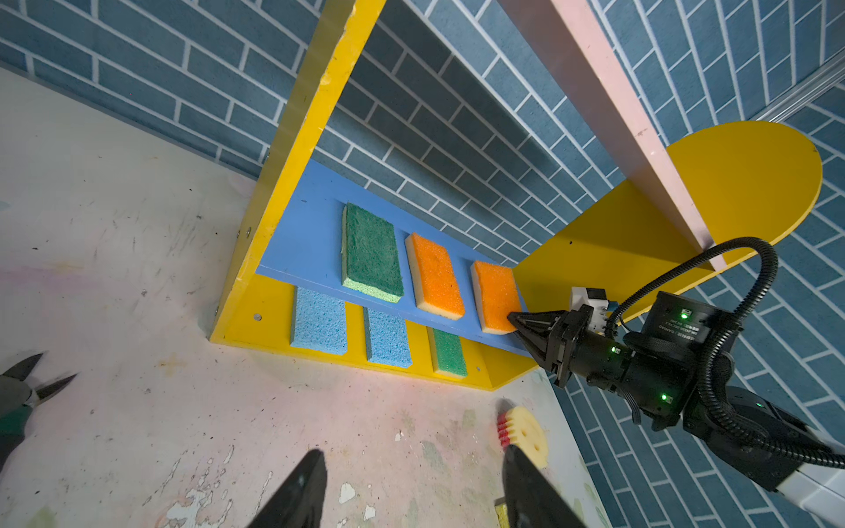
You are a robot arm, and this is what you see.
Q1. For the small green sponge at pixel (368, 246) and the light blue sponge at pixel (318, 328), which is closer to the gripper's fingertips?
A1. small green sponge

Q2. Using the wrist camera's axes, express the position of the blue board at pixel (300, 259) relative to the small green sponge at pixel (368, 246) as left/right, up/down and forward/back distances. I need it in cm. Count right and down and forward as positive.
A2. -6.1, 1.8, -4.8

